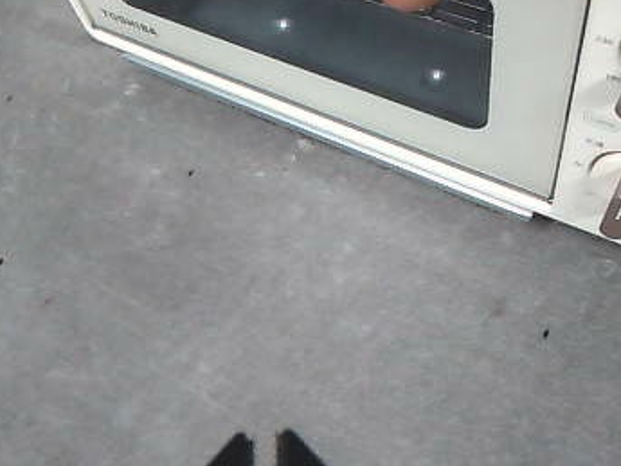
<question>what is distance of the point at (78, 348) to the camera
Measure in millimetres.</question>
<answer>428</answer>
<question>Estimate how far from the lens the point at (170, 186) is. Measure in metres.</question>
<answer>0.472</answer>
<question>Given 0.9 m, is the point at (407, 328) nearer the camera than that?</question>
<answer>Yes.</answer>
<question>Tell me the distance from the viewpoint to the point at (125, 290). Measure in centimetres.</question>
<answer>44.2</answer>
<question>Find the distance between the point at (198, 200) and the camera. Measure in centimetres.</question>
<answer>46.4</answer>
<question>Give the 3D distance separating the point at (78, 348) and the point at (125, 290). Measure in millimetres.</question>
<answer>40</answer>
